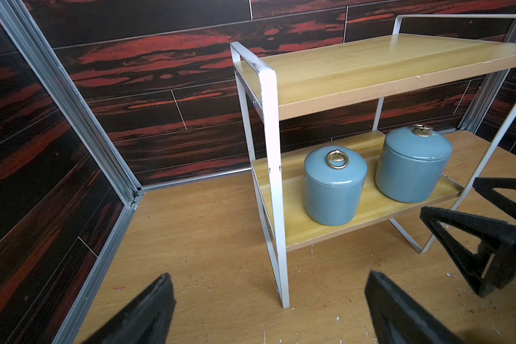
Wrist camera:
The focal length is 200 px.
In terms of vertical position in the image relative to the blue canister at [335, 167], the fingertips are further down.
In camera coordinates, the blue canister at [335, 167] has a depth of 22.9 cm.
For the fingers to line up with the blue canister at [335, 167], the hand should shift 7.7 cm to the right.
